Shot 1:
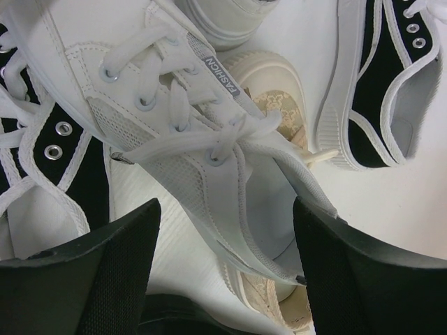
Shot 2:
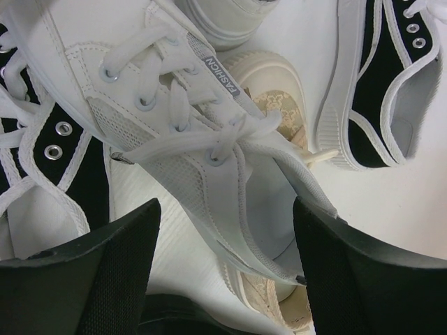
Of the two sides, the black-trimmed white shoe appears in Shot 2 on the left.
